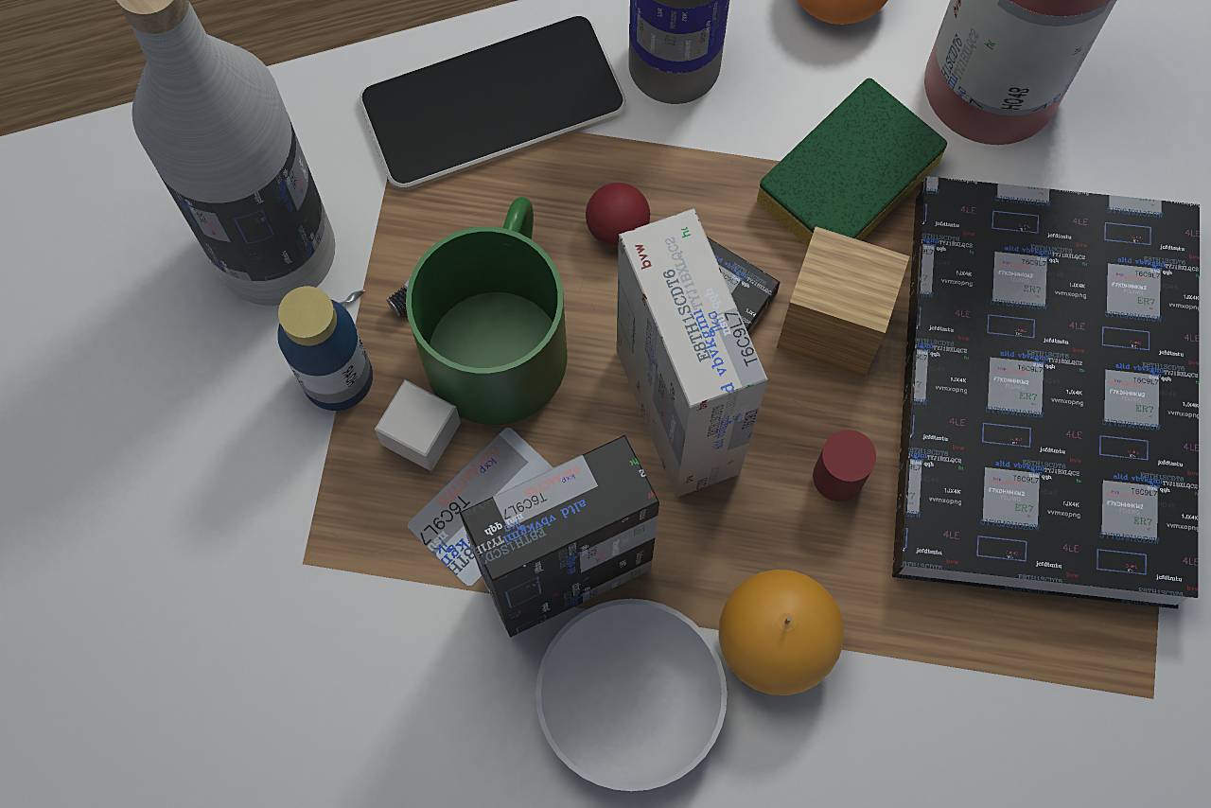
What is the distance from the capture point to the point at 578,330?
1.011m

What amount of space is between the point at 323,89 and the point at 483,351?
0.211 meters

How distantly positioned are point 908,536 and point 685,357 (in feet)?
0.670

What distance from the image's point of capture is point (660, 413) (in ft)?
3.004

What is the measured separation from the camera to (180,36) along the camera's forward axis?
0.763 m

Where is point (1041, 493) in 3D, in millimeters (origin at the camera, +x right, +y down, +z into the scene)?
(250, 51, 945)

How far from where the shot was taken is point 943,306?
38.57 inches

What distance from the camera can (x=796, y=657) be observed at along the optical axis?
0.890m

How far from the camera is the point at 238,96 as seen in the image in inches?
32.32

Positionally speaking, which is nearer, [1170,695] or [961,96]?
[1170,695]

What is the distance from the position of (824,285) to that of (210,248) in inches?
13.88

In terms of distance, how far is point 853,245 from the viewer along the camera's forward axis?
945 mm

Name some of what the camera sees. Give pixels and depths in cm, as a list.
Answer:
- book [1051,394]: 96.3 cm

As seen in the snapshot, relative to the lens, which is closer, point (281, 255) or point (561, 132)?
point (281, 255)

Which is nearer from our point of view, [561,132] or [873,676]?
[873,676]

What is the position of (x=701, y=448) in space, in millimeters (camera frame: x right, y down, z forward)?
(52, 24, 893)

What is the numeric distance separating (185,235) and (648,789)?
0.446 m

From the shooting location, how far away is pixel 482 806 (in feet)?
3.034
